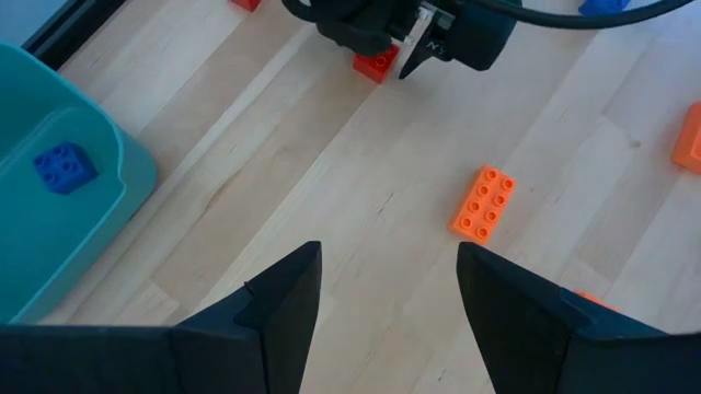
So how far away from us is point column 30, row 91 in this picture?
about 11.2 in
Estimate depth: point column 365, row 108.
about 13.1 in
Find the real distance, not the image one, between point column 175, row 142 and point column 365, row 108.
about 6.9 in
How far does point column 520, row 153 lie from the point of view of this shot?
about 13.1 in
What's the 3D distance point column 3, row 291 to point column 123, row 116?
about 6.9 in
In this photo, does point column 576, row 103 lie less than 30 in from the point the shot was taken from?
yes
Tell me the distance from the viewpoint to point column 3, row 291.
about 11.5 in
